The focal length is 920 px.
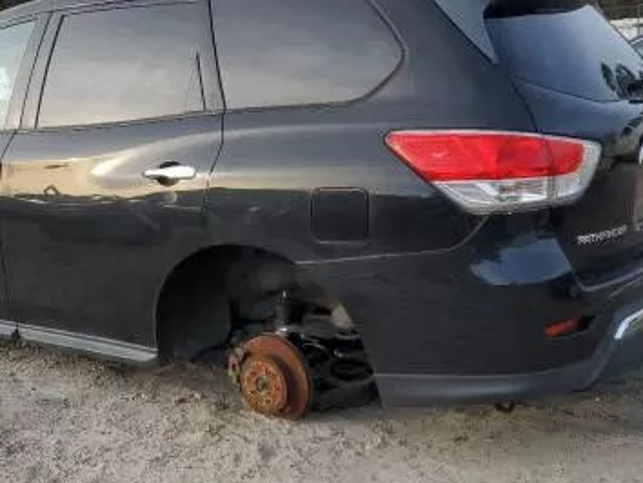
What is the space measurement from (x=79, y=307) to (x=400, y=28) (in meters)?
1.81

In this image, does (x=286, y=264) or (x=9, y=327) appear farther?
(x=9, y=327)

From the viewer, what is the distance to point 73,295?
388cm

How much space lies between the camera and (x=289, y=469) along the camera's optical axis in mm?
3351

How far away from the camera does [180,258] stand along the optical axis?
3504 mm

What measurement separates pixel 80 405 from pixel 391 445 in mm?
1401

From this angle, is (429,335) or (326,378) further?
(326,378)

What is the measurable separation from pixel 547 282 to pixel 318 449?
111 cm

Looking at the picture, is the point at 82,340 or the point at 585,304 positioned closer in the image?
the point at 585,304

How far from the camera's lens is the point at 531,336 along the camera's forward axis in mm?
3013

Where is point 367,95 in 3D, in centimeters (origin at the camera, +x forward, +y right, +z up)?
(317, 16, 50)

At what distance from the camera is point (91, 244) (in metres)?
3.74

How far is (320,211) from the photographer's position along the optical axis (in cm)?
316

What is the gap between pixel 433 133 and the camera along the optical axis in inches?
118

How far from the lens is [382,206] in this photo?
10.0ft

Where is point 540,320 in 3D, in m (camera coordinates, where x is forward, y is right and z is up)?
(3.00, 0.69, -0.25)

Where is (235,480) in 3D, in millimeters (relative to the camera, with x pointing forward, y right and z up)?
(3285, -310, -854)

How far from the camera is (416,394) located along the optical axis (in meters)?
3.19

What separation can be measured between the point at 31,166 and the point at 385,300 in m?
1.73

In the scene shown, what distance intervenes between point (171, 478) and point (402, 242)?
1209mm

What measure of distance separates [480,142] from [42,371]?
2.55 meters
